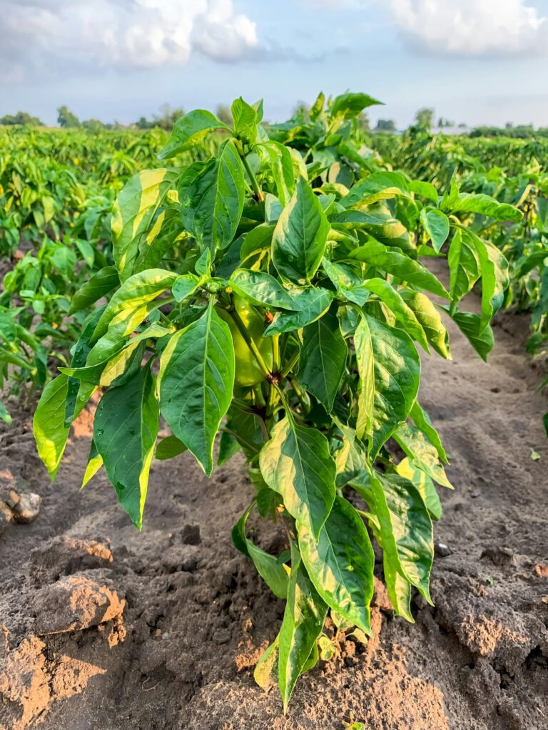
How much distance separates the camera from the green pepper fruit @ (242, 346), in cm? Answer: 54.1 cm
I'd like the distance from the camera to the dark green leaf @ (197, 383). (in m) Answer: 0.452 m
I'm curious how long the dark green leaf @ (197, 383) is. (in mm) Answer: 111 mm
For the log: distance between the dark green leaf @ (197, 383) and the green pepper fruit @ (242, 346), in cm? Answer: 9.5 cm
